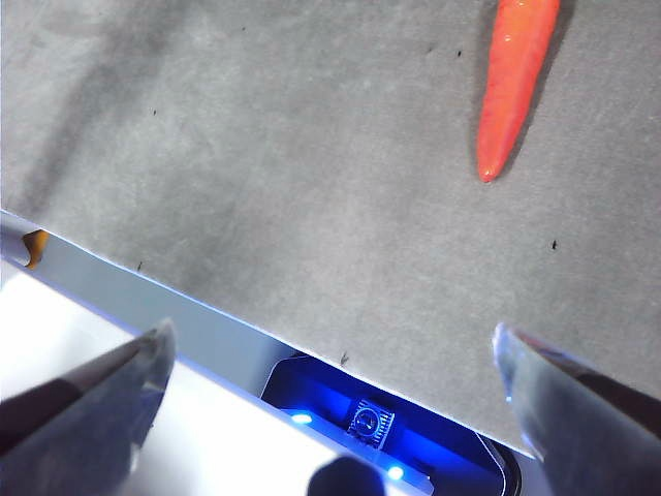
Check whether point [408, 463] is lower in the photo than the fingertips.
Yes
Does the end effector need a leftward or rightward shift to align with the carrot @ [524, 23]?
Right
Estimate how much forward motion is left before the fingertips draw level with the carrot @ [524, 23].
22.7 centimetres
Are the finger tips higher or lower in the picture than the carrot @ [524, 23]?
Lower
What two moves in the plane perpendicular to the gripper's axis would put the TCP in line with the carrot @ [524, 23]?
Right: 12.3 centimetres / up: 9.8 centimetres
